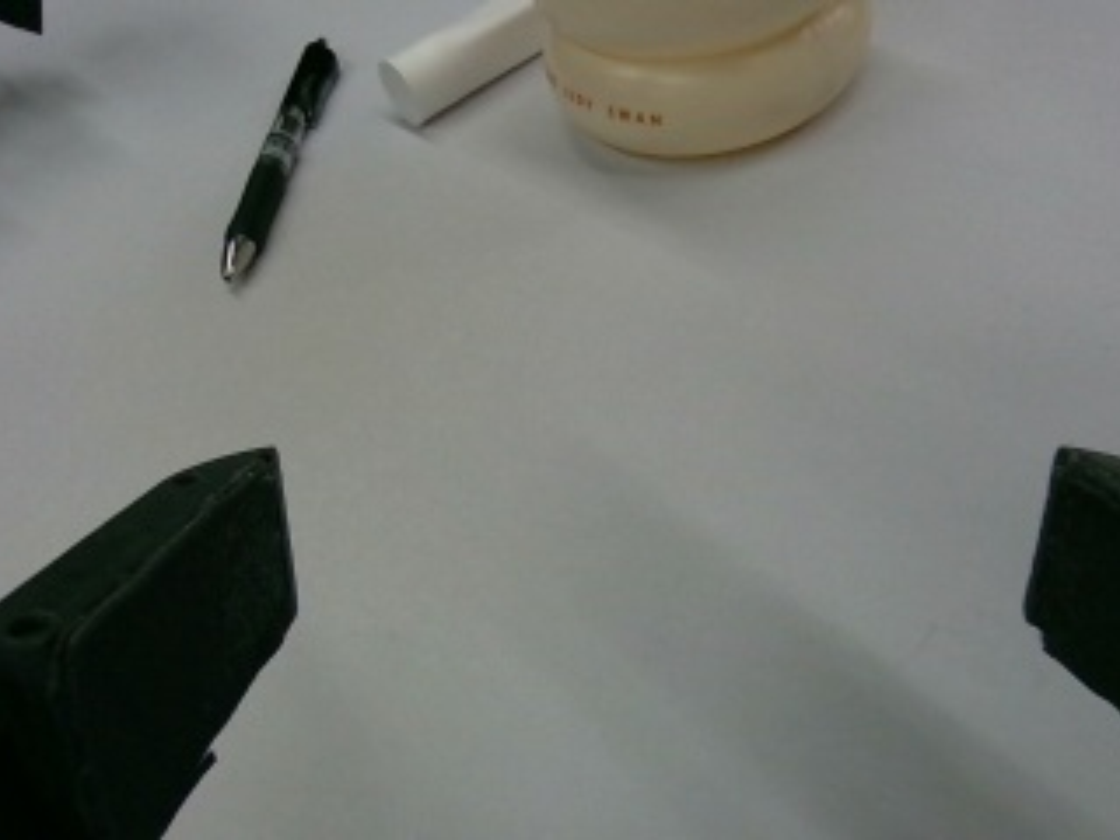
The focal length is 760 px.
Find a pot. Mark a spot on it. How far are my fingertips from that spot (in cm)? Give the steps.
Where the fingertips would meet: at (646, 463), depth ≈ 11.2 cm
Pot: at (705, 68), depth ≈ 20.9 cm
Ahead = object depth − fingertip depth = 20.9 − 11.2 = 9.7 cm
Right of the fingertips ≈ 2.4 cm
Down from the fingertips ≈ -10.3 cm
Total distance = √(ahead² + right² + down²) = √(9.7² + 2.4² + (-10.3)²) = 14.4 cm
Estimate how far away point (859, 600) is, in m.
0.15
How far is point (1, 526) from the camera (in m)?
0.20
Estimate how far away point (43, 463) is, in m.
0.21
